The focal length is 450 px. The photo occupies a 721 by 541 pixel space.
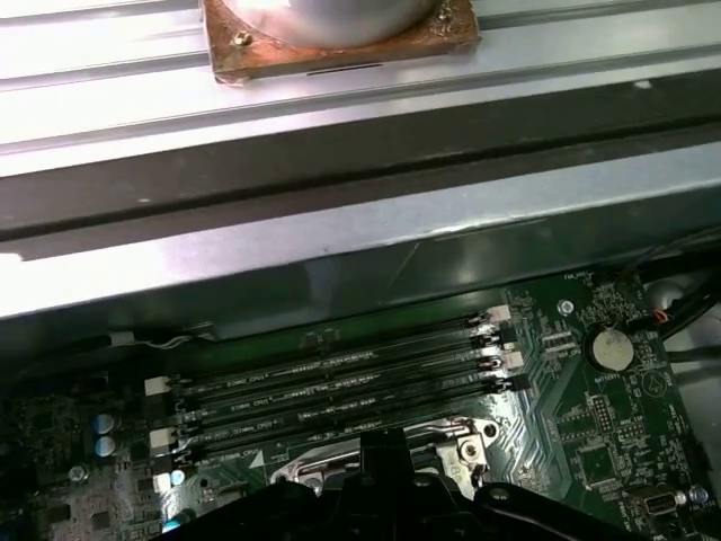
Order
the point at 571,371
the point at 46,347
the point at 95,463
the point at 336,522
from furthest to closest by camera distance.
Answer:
1. the point at 571,371
2. the point at 95,463
3. the point at 46,347
4. the point at 336,522

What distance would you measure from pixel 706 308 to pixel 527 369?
0.350 feet

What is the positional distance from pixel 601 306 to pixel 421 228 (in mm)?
192

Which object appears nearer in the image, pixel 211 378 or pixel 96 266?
pixel 96 266

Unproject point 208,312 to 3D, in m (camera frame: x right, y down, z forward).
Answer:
(-0.050, 0.013, 0.150)

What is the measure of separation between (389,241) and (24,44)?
0.968 ft

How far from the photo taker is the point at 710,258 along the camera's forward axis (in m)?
0.243

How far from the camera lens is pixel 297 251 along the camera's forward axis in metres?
0.060

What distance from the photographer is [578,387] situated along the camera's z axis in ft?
0.683

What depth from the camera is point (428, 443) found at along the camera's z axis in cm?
19.4

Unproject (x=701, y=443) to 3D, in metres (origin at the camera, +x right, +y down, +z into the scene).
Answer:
(0.158, 0.077, 0.203)

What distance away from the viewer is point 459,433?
0.643 feet

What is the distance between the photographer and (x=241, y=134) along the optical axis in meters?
0.247

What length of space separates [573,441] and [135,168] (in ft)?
0.697

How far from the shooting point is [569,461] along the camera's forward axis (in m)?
0.200

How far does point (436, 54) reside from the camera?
0.267 metres

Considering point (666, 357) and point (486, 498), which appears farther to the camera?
point (666, 357)

